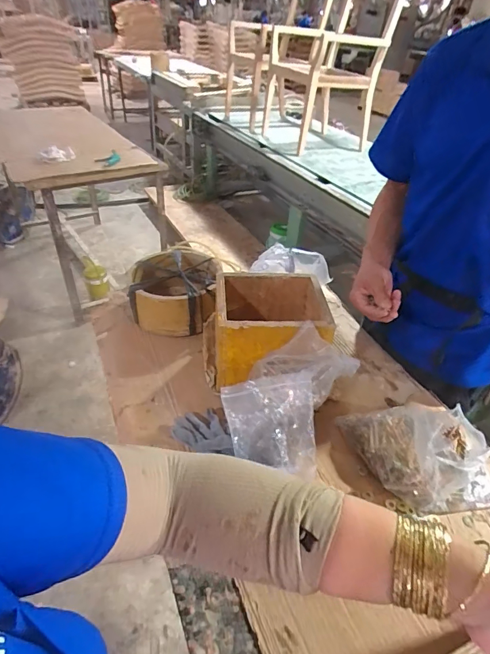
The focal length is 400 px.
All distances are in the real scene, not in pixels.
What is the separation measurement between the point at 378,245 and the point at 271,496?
0.70 metres

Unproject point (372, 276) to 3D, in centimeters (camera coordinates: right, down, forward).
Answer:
(23.8, -9.3, 74.9)

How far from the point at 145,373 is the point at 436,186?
0.67 meters

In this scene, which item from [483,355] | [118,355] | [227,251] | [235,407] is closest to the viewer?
[235,407]

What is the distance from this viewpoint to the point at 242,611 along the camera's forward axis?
0.51 meters

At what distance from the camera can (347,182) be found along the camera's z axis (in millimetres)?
2389

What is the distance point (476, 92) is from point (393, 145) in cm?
20.7

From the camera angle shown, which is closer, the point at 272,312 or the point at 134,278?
the point at 272,312

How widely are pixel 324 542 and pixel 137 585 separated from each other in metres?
1.25

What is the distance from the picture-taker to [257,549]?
0.870ft

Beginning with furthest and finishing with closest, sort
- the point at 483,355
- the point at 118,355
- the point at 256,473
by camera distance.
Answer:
the point at 118,355, the point at 483,355, the point at 256,473

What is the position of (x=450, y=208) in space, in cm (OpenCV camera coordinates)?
(37.7, -21.8, 74.0)

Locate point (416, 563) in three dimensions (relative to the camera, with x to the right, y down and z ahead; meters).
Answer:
(0.103, 0.142, 0.241)

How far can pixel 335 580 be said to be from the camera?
10.28 inches

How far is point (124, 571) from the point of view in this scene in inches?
49.51

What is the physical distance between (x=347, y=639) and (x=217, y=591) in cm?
17.3

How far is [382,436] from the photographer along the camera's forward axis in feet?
2.27

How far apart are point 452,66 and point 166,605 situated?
4.959 feet

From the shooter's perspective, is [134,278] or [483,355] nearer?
[483,355]

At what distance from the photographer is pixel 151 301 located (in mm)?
882

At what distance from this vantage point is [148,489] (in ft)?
0.88

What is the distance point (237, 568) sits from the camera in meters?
0.27
